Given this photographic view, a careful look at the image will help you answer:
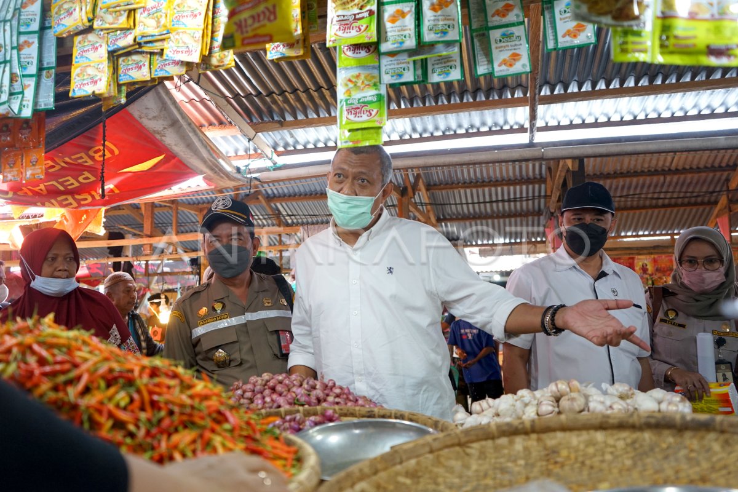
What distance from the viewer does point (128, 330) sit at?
12.2ft

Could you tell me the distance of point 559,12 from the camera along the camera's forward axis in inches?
97.1

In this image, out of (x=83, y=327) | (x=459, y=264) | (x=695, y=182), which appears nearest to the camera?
(x=459, y=264)

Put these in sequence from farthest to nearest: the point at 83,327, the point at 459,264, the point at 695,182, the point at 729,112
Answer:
the point at 695,182
the point at 729,112
the point at 83,327
the point at 459,264

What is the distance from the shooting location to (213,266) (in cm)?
308

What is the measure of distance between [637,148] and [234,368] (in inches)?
171

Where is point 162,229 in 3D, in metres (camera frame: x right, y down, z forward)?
(-5.02, -0.41, 13.04)

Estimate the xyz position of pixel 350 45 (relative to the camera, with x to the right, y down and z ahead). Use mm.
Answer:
(-90, -965, 2584)

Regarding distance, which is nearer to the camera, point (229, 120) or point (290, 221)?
point (229, 120)

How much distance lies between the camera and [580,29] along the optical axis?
2455 millimetres

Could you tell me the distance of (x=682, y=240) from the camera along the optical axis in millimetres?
3457

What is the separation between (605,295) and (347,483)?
2.27 metres

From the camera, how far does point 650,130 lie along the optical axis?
5.33 meters

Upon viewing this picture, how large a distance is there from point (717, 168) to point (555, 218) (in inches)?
98.6

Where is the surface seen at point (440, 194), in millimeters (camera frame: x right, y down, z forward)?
(1329, -953, 9945)

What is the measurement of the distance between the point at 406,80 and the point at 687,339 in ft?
7.74

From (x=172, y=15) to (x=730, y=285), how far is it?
359cm

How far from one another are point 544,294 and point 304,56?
1793 millimetres

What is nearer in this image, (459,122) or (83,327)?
(83,327)

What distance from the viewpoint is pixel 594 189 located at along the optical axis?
9.76 feet

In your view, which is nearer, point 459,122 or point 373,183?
point 373,183

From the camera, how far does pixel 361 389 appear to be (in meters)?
2.43

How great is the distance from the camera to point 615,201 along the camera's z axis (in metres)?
9.87
